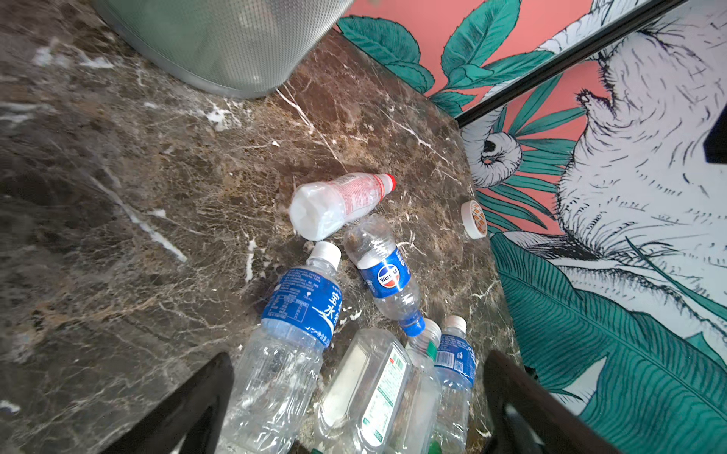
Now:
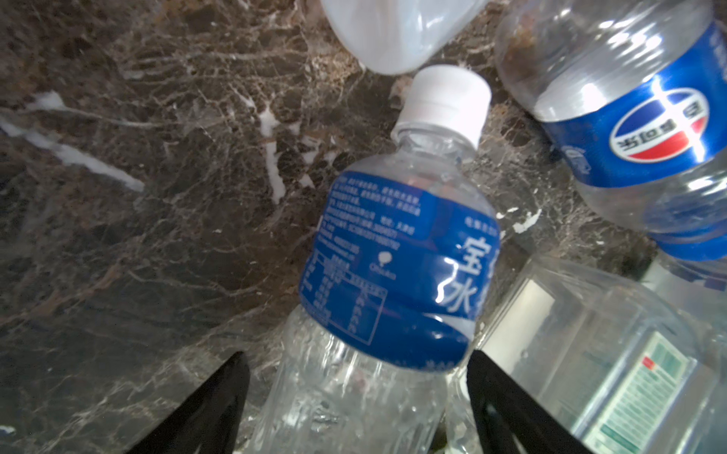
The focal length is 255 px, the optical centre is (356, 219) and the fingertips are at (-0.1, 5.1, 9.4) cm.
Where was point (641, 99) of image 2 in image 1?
[382, 265]
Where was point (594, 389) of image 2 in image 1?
[374, 373]
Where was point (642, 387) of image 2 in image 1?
[390, 371]
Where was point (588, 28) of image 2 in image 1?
[368, 241]
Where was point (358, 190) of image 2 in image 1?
[300, 273]
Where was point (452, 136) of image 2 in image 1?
[328, 263]
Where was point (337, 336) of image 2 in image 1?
[288, 322]
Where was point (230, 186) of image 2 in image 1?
[227, 269]
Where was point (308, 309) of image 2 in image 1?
[275, 315]
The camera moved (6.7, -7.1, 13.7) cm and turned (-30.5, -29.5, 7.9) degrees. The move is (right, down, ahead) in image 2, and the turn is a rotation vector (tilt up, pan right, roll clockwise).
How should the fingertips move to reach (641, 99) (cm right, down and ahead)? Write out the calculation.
Same point in image 1: (382, 265)
Lens distortion: small
Without the rotation = (382, 265) rotated by (30.5, 29.5, -7.9) degrees = (544, 99)
Parallax in x = 544 - 641 = -97 px
Pixels from centre = 544 - 356 = 188 px
Depth = (focal length * move right - pixels from centre * move ahead) / parallax = (255 * 6.7 - 188 * 13.7) / (-97) = (1708.5 - 2575.6) / (-97) = -867.1 / (-97) = 8.9 cm
Right of the camera: about 10.0 cm
Down from the camera: about -3.9 cm
From the fingertips = (right, down, depth) - fingertips = (10.0, -3.9, 8.9) - (-0.1, 5.1, 9.4) = (10.1, -9.0, -0.5) cm
Would closing now pinch that exact spot? no
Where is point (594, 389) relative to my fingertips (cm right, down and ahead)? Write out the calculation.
Same point in image 1: (374, 373)
Lens distortion: small
Without the rotation = (374, 373) rotated by (30.5, 29.5, -7.9) degrees = (526, 219)
Parallax in y = 219 - 389 = -170 px
Pixels from centre = 219 - 219 = 0 px
Depth = (focal length * move down - pixels from centre * move ahead) / parallax = (255 * (-7.1) - 0 * 13.7) / (-170) = (-1810.5 - 0) / (-170) = -1810.5 / (-170) = 10.7 cm
Right of the camera: about 10.0 cm
Down from the camera: about 6.8 cm
From the fingertips = (right, down, depth) - fingertips = (10.0, 6.8, 10.7) - (-0.1, 5.1, 9.4) = (10.1, 1.7, 1.3) cm
Would closing now pinch that exact spot? no
